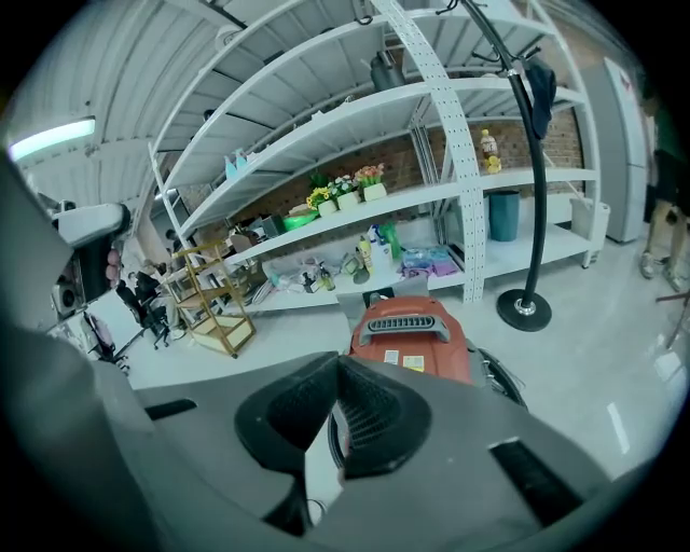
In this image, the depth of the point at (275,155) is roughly 64.2 cm.
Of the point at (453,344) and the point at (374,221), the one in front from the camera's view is the point at (453,344).
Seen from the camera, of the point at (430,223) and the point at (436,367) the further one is the point at (430,223).
